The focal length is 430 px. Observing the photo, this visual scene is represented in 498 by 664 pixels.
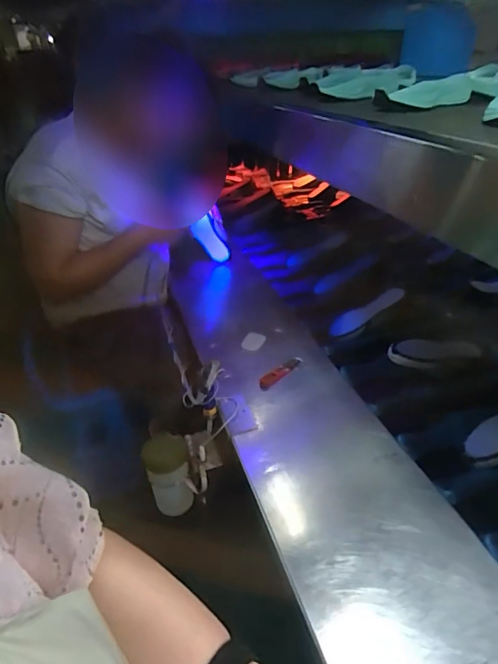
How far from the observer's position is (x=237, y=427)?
2.272 ft

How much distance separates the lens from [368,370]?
2.826 ft

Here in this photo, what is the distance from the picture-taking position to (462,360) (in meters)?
0.781

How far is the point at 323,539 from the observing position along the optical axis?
0.529 m

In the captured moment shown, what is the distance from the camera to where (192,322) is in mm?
1137

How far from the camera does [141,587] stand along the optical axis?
0.306m

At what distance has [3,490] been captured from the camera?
0.238 m

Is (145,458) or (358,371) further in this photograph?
(358,371)

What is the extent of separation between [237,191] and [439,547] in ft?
5.150

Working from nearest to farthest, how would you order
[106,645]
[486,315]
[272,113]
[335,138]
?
[106,645] → [335,138] → [272,113] → [486,315]

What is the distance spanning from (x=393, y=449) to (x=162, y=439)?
0.373m

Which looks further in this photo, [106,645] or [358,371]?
[358,371]

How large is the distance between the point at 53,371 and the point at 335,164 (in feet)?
2.871

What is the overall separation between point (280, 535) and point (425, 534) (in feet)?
0.587

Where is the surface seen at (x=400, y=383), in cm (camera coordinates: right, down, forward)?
(29.6, 10.1, 83.9)

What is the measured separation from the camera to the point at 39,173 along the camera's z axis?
33.71 inches

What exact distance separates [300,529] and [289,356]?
1.152ft

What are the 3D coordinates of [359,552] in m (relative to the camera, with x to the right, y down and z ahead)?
(0.132, 0.264, 0.513)

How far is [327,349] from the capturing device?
2.988 feet

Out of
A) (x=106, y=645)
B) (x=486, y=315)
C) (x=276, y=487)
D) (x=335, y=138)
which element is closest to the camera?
(x=106, y=645)

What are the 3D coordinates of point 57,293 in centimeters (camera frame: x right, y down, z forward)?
(-51.3, -10.4, 114.4)

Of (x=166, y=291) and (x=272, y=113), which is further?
(x=166, y=291)

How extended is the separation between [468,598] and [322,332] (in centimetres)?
60.9
